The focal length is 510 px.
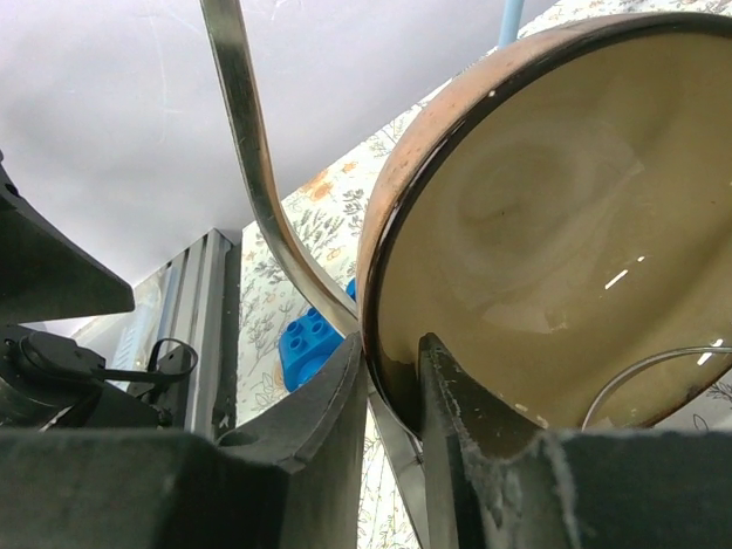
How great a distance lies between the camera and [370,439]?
0.903ft

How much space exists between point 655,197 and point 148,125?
0.529 meters

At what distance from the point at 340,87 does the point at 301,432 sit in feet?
1.731

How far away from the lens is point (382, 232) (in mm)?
104

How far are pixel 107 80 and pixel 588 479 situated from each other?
0.596 m

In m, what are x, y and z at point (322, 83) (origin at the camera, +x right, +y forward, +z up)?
(-0.046, 0.549, 0.205)

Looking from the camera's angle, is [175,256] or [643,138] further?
[175,256]

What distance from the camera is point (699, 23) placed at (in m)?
0.096

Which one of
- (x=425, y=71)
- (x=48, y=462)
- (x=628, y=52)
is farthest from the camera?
(x=425, y=71)

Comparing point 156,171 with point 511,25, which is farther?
point 156,171

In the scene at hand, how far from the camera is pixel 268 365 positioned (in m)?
0.376

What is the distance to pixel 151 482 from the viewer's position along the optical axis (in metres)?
0.032

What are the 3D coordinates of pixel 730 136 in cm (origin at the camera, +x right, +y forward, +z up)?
(9.7, 12.9, 3.7)

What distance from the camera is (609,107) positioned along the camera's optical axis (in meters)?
0.134

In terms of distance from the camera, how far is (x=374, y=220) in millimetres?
114

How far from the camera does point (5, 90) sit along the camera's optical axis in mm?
512

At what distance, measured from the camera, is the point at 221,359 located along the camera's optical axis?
43.0cm

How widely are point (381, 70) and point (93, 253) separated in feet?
1.334

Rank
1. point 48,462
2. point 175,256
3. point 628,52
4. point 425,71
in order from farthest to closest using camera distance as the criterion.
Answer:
point 175,256 → point 425,71 → point 628,52 → point 48,462

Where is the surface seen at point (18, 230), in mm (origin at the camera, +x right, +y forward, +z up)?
(-159, 240, 20)

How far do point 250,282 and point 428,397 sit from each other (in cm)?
39.8

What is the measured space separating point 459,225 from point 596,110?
4.9 cm

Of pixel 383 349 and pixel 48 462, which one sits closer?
pixel 48 462
